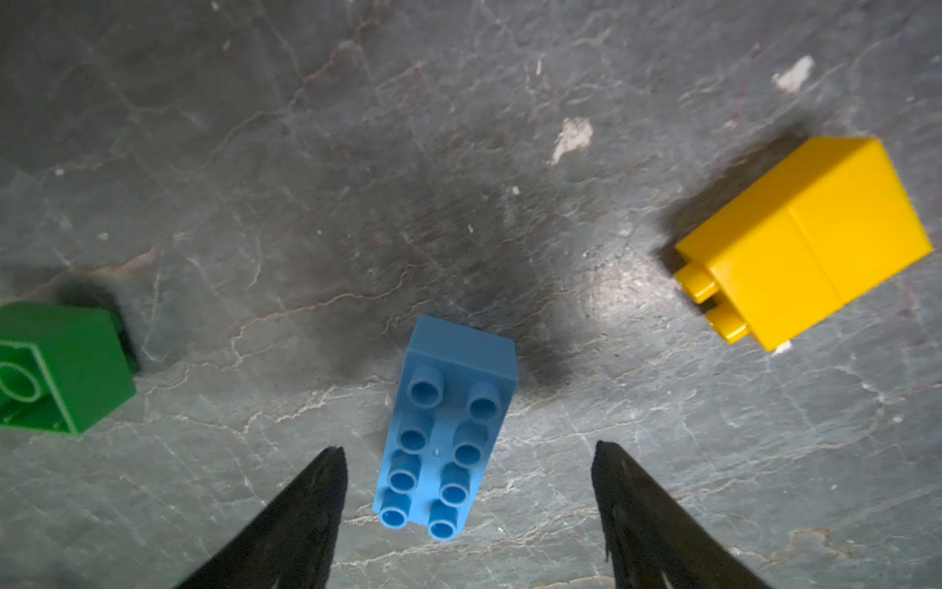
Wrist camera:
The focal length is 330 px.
**Where does the blue oblong brick sit laterally compared with the fingertips in inches? Leave out the unit. Count right as positive.**
-0.3

**What's the distance from my viewpoint to the blue oblong brick in inches? Leave out the unit.**
3.7

**Along the hand's up/down axis, how far is the blue oblong brick from the gripper's pointing line in inches? Leave out the unit. Use signs: + is down.**
-0.4

